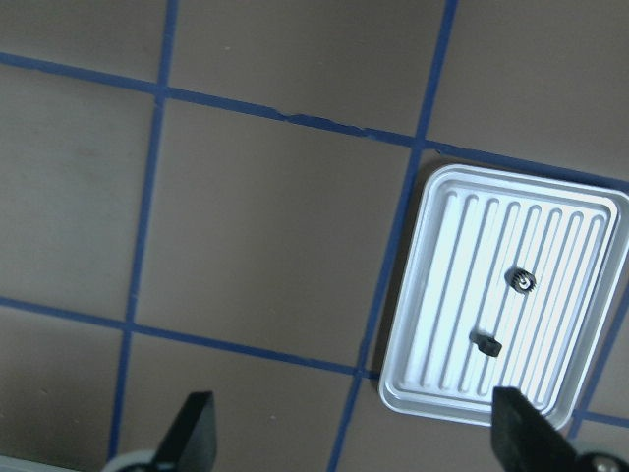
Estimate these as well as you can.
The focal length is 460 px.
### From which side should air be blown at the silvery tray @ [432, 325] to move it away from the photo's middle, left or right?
Left.

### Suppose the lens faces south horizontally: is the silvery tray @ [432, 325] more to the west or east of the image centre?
West.

